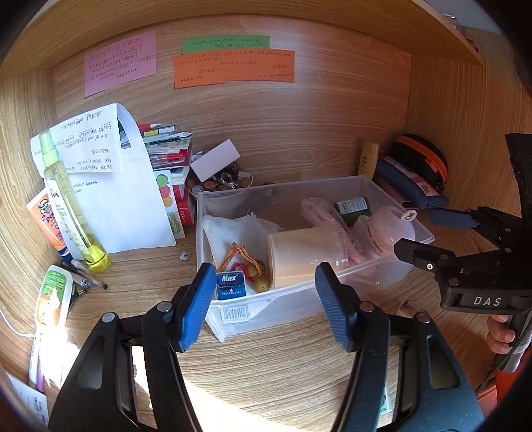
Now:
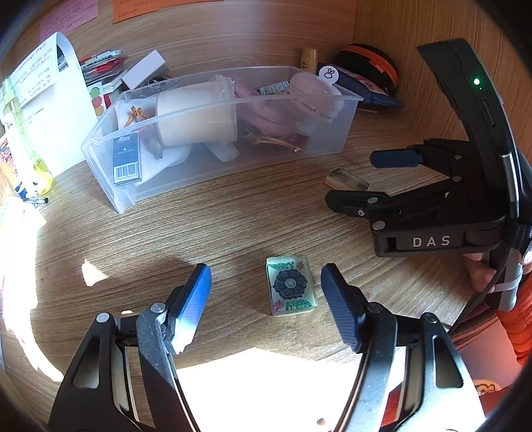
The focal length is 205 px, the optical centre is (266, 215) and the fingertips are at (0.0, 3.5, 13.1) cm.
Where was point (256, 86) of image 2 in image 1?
[335, 201]
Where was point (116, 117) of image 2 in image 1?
[208, 243]
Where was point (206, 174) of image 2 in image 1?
[302, 310]
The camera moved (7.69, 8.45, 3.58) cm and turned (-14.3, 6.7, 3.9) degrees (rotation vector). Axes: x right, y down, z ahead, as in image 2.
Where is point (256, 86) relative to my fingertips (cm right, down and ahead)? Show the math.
Same point in image 1: (335, 201)
Lens distortion: too large to triangulate
Depth ≈ 26.1 cm
Right of the camera ≈ -1.4 cm
Down from the camera ≈ -19.1 cm
From the fingertips = (right, down, depth) - fingertips = (-1.4, -19.1, 26.1) - (0.0, 3.5, 13.1) = (-1.4, -22.6, 13.0) cm
Would the fingertips close on that exact spot? no
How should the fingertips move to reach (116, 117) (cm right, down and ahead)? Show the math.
Same point in image 1: (208, 243)
Lens distortion: too large to triangulate
Depth ≈ 15.2 cm
Right of the camera ≈ -15.6 cm
Down from the camera ≈ -10.2 cm
From the fingertips = (right, down, depth) - fingertips = (-15.6, -10.2, 15.2) - (0.0, 3.5, 13.1) = (-15.6, -13.7, 2.1) cm
Would the fingertips close on that exact spot? no
